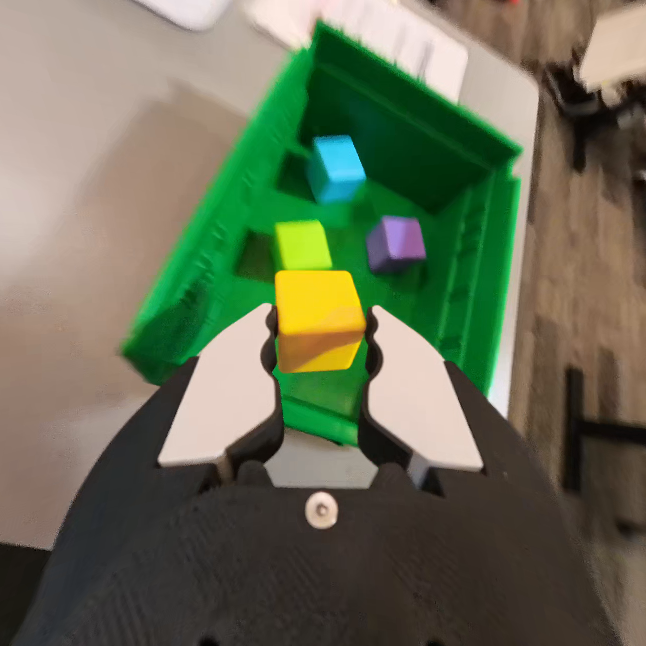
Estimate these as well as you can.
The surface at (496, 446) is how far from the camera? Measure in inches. 2.6 inches.
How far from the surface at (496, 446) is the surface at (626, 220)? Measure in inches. 103.3 inches.
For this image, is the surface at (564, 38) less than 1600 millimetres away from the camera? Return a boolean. False
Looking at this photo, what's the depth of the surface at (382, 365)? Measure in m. 0.092 metres.
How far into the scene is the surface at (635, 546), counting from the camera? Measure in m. 1.242 metres.
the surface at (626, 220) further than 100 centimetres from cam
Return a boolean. True
